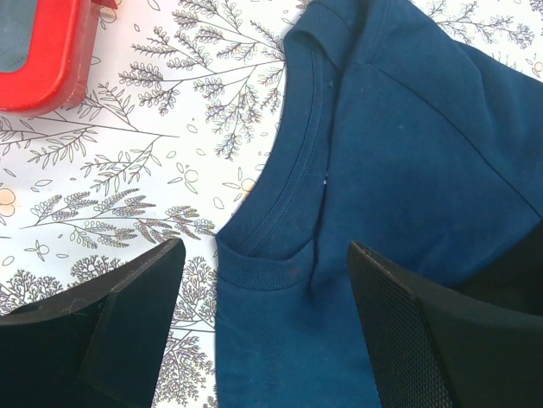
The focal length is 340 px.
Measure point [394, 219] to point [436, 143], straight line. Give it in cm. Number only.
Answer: 6.2
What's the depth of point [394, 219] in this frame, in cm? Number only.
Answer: 23.6
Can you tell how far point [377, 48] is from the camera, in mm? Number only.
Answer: 226
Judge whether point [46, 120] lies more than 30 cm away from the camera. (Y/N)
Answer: N.
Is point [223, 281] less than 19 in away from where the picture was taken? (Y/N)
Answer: Y.
